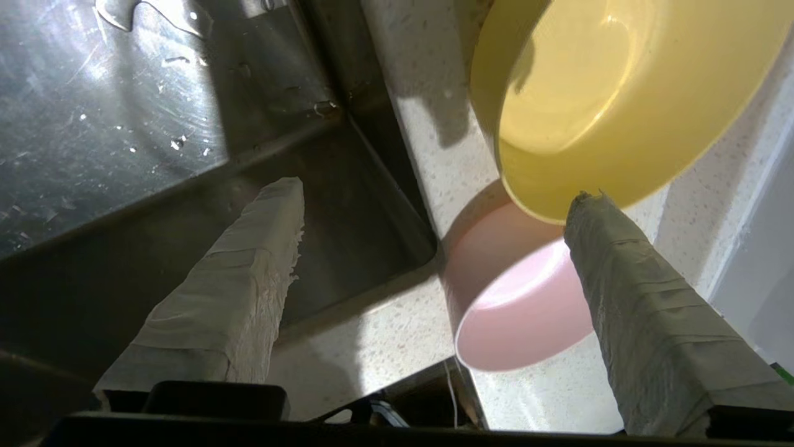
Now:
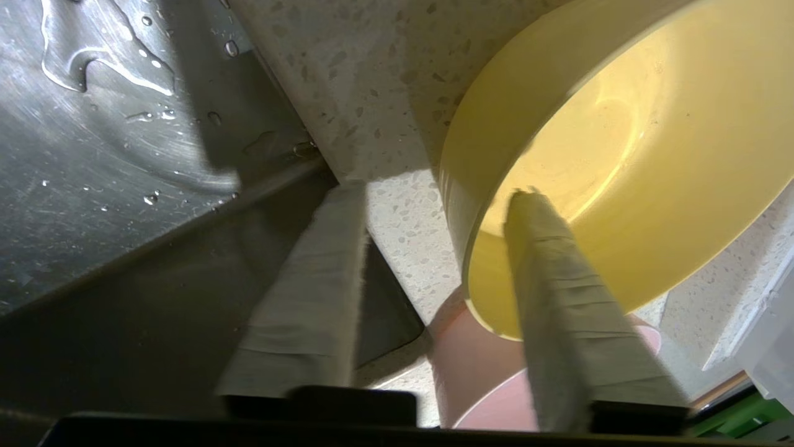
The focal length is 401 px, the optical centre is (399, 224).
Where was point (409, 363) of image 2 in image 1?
[419, 282]
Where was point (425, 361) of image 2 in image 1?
[436, 279]
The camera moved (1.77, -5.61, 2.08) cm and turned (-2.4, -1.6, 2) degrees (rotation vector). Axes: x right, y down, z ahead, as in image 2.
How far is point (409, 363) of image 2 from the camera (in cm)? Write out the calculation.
In image 1: (419, 282)
Lens distortion: small
With the camera's turn undone = (419, 282) rotated by (2.4, 1.6, -2) degrees = (432, 264)
Shift in y = 264 - 363 = -99 px
Pixels from centre = 264 - 224 = 40 px
Depth = (focal length * move down - pixels from centre * move ahead) / shift = (401 * (-5.61) - 40 * 2.08) / (-99) = (-2249.61 - 83.2) / (-99) = -2332.81 / (-99) = 23.6 cm
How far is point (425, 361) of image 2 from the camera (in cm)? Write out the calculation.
In image 1: (436, 279)
Lens distortion: small
With the camera's turn undone = (436, 279) rotated by (2.4, 1.6, -2) degrees = (449, 261)
Shift in y = 261 - 361 = -100 px
Pixels from centre = 261 - 224 = 37 px
Depth = (focal length * move down - pixels from centre * move ahead) / shift = (401 * (-5.61) - 37 * 2.08) / (-100) = (-2249.61 - 76.96) / (-100) = -2326.57 / (-100) = 23.3 cm
